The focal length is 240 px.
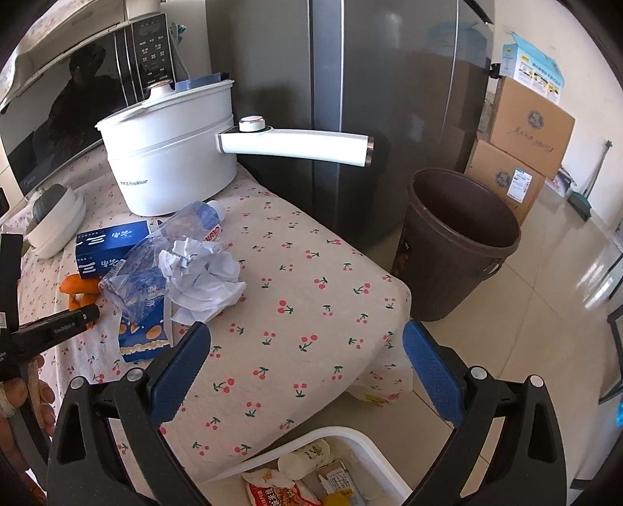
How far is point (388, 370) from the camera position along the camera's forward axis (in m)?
0.245

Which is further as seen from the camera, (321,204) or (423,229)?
(321,204)

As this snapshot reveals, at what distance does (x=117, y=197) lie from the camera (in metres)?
0.380

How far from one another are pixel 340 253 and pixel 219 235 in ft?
0.494

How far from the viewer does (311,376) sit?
17.0cm

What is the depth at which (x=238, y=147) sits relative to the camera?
0.954ft

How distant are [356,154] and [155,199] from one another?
0.278 m

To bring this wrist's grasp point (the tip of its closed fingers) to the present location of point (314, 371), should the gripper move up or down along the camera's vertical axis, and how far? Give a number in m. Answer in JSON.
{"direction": "down", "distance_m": 0.053}

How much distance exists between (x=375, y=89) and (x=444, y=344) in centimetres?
55.8

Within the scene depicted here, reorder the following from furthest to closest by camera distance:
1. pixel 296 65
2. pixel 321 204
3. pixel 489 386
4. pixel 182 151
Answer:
pixel 321 204, pixel 296 65, pixel 182 151, pixel 489 386

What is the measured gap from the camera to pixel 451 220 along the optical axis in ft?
1.658

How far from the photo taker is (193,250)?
170 mm

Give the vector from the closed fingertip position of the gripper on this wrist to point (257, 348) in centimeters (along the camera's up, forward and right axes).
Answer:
(-4.0, 5.8, -4.2)

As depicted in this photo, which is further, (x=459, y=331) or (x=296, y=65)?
(x=459, y=331)

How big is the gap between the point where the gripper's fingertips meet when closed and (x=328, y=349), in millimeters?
71

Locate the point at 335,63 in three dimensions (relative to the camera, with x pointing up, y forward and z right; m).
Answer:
(0.276, 0.258, 0.041)

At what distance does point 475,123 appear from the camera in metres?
0.663

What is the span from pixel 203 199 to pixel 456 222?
1.792ft

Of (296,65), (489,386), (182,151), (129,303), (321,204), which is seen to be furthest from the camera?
(321,204)

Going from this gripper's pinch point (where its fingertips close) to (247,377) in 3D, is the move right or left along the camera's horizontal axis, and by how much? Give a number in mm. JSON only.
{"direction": "left", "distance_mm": 48}

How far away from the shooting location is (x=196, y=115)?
0.245 meters

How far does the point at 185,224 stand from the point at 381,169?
0.388 metres

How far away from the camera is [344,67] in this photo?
0.255m

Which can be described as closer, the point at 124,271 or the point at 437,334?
the point at 124,271

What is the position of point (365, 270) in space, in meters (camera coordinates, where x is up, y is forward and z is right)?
(-0.013, 0.246, 0.062)

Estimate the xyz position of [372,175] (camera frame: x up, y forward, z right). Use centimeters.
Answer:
(16.4, 45.0, 13.1)

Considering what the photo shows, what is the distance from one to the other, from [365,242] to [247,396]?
0.519 metres
